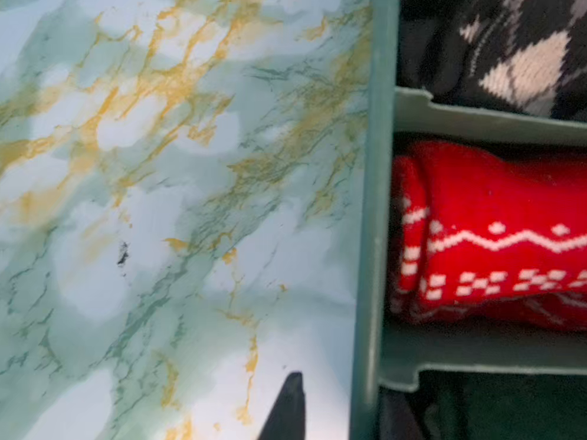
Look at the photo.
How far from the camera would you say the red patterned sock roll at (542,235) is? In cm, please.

9.7 centimetres

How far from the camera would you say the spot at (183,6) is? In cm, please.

16.9 centimetres

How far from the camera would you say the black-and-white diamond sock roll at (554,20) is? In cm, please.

8.8 centimetres

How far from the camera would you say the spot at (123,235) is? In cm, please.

17.2 centimetres

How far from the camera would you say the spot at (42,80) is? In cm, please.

17.4 centimetres

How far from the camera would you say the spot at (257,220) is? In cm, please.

16.8 centimetres

